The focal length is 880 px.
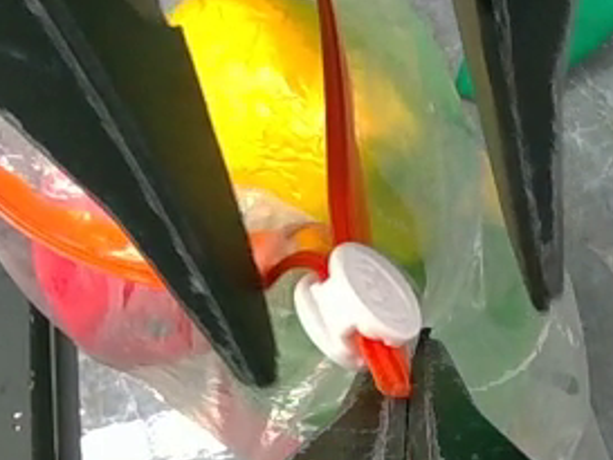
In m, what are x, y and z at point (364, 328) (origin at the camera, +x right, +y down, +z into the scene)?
(0.009, 0.014, 0.128)

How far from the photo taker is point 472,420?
0.354ft

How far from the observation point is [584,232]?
1.237 feet

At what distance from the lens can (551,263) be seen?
12.8 centimetres

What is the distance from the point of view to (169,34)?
0.453ft

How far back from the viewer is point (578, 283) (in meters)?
0.367

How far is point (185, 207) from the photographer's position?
120mm

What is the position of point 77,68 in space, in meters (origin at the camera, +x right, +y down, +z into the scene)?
(-0.025, -0.018, 0.103)

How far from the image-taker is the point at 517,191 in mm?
120

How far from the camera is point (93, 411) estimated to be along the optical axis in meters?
0.394

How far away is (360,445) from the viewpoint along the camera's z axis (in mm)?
101
